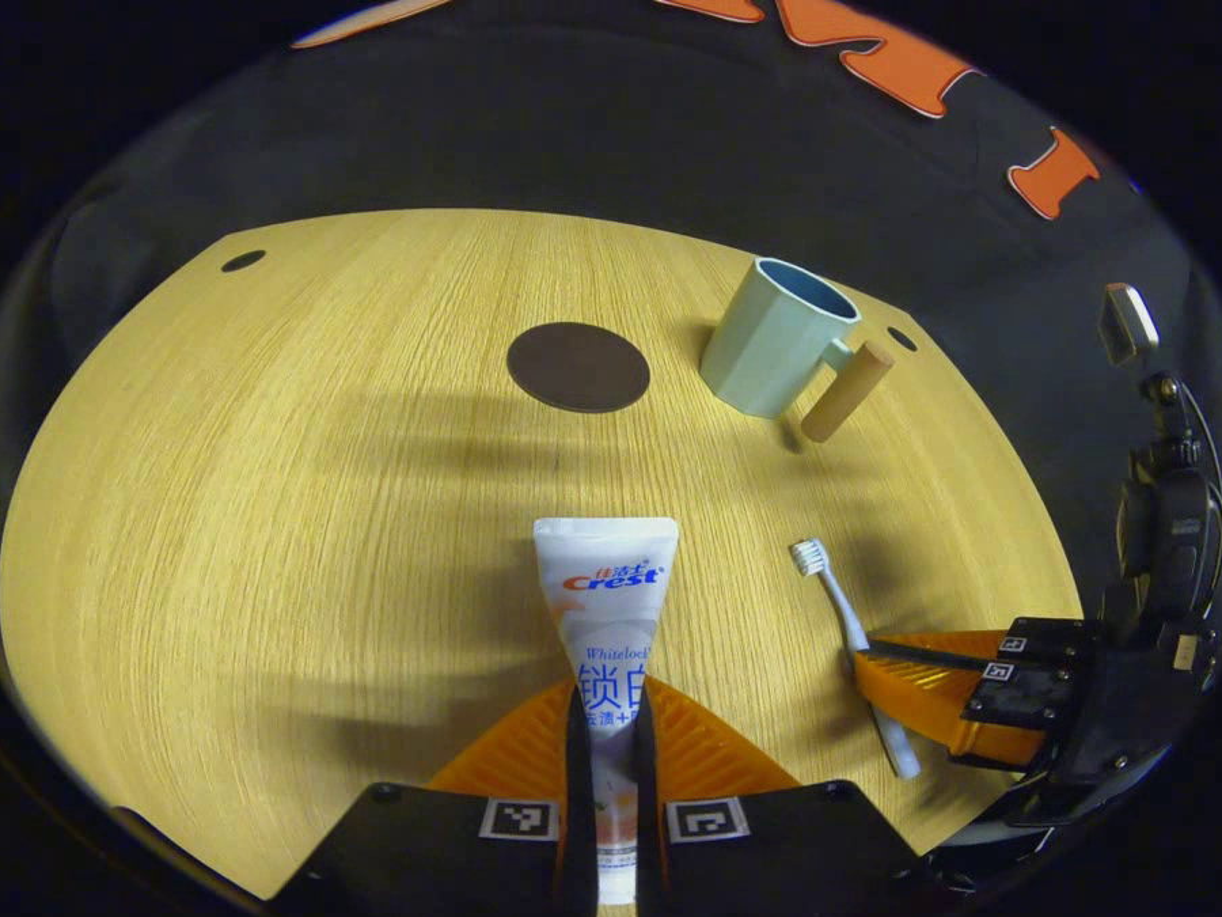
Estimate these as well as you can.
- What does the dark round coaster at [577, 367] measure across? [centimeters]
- about 9 centimeters
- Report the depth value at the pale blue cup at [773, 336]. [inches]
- about 9 inches
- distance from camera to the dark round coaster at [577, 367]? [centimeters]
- about 26 centimeters
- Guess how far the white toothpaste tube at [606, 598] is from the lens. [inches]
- about 5 inches
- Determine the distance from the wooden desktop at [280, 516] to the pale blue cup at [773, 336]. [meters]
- about 0.29 meters
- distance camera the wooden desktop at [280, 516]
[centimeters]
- about 17 centimeters
